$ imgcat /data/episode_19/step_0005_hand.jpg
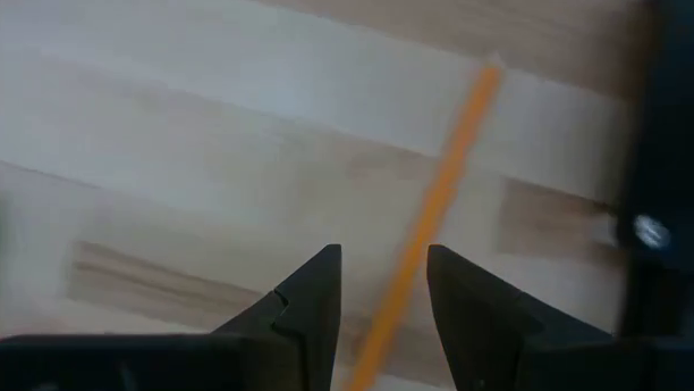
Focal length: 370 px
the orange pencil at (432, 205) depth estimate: 14.7 centimetres
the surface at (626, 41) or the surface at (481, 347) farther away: the surface at (626, 41)
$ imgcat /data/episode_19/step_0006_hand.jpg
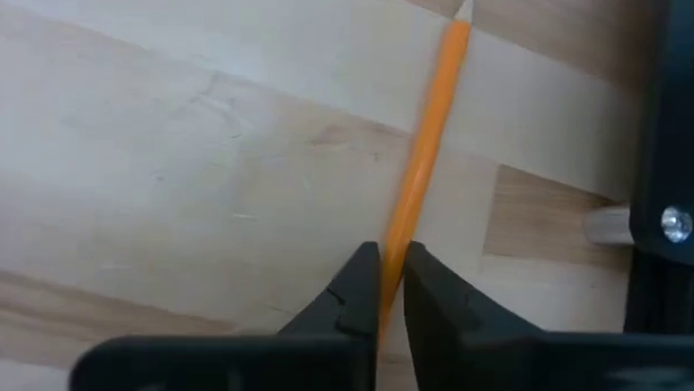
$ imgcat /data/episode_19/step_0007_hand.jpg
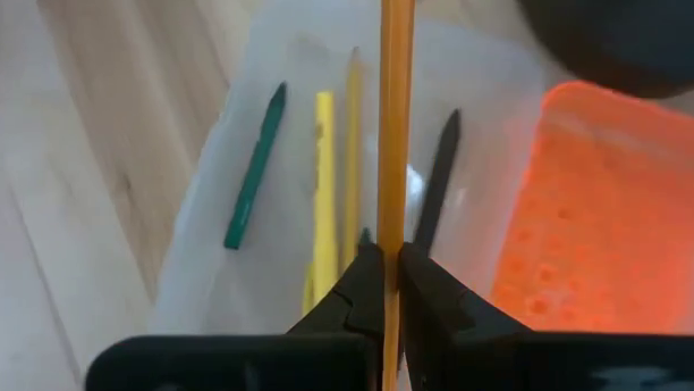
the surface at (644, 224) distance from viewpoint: 19.7 centimetres
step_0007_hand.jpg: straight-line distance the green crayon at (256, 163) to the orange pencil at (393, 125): 11.4 centimetres
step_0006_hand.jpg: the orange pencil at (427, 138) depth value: 10.8 centimetres
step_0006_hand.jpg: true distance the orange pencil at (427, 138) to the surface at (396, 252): 3.5 centimetres
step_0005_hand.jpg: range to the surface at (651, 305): 13.6 centimetres
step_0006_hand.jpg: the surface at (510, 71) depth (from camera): 11.9 centimetres
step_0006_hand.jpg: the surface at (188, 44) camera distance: 9.9 centimetres
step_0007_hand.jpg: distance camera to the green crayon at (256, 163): 18.7 centimetres
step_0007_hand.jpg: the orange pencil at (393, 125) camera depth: 8.7 centimetres
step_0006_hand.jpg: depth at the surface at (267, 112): 10.2 centimetres
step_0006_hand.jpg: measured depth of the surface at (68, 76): 9.3 centimetres
